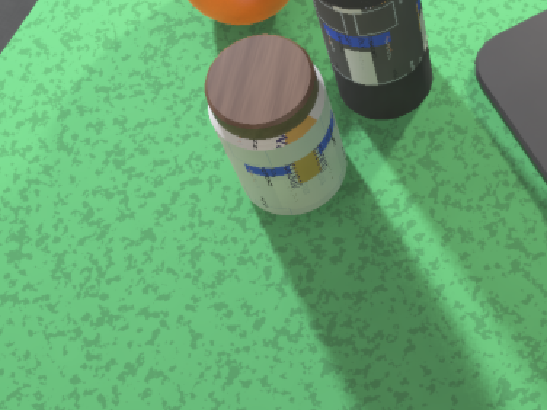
Could you estimate how far the surface at (518, 58) is from the camera (centimeters)? No need to be exact.
The depth is 73 cm.

Tell me the distance between the surface at (342, 28) and the jar at (275, 124). Use centimeters. No need to be exact.
roughly 7 cm

Quick one: depth of the jar at (275, 124) (centimeters)? No need to be exact.
Depth: 63 cm.

What depth would a depth sensor at the camera report for the surface at (525, 133) (centimeters)? No need to be exact.
I'd say 70 cm.

If I'm looking through this camera, how far away is the surface at (322, 181) (centimeters)? No need to be exact.
Roughly 69 cm.

Need depth of the surface at (341, 160) from the camera. Use centimeters. No need to be exact.
It's roughly 71 cm from the lens.

What depth does the camera see the surface at (342, 28) at (centimeters)? No need to be exact.
66 cm from the camera.

